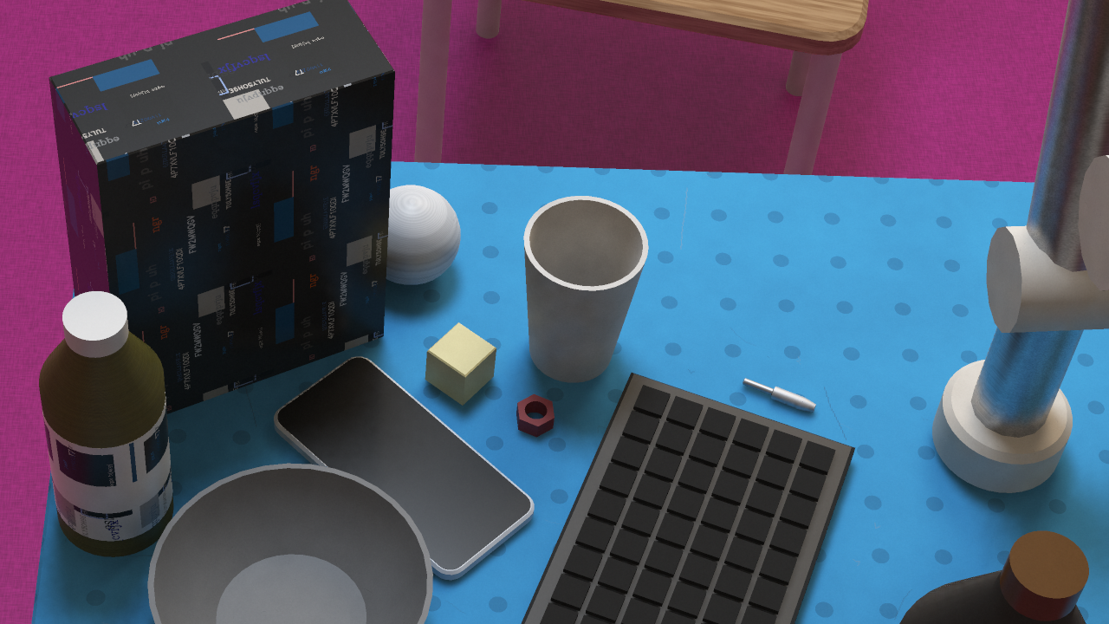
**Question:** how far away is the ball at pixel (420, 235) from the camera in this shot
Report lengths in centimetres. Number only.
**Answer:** 129

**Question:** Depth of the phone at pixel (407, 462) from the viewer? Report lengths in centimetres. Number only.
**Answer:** 124

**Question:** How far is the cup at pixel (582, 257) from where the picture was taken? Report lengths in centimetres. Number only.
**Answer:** 129

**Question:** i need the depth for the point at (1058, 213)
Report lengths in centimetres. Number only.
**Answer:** 114

